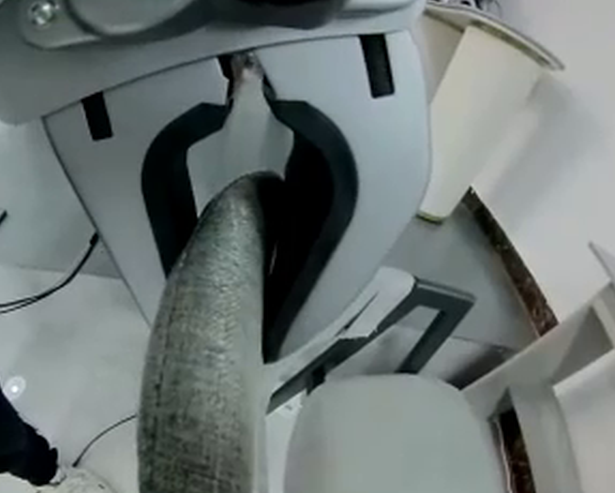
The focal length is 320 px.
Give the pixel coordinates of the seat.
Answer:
(388, 451)

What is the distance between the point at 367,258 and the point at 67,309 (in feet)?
2.956

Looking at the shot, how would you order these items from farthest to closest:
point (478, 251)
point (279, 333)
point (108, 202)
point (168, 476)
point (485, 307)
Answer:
1. point (478, 251)
2. point (485, 307)
3. point (279, 333)
4. point (108, 202)
5. point (168, 476)

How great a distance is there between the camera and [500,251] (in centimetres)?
140.3

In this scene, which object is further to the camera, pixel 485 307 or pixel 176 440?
pixel 485 307

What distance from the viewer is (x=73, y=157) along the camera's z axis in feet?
0.242

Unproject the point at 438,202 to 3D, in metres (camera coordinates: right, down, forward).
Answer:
(0.516, -0.185, 1.347)

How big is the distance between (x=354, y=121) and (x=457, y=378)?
115.3 centimetres

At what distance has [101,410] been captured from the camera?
626mm

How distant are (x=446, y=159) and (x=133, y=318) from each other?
3.972ft

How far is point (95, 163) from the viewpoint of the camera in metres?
0.076

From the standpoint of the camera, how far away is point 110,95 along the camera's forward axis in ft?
0.235

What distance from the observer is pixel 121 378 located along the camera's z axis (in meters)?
0.700

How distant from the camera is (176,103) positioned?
0.076 metres

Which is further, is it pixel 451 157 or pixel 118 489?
pixel 451 157

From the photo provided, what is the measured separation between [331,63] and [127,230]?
0.232ft

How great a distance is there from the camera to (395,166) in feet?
0.301

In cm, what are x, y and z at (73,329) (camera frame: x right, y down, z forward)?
(-62.2, 19.3, 69.9)
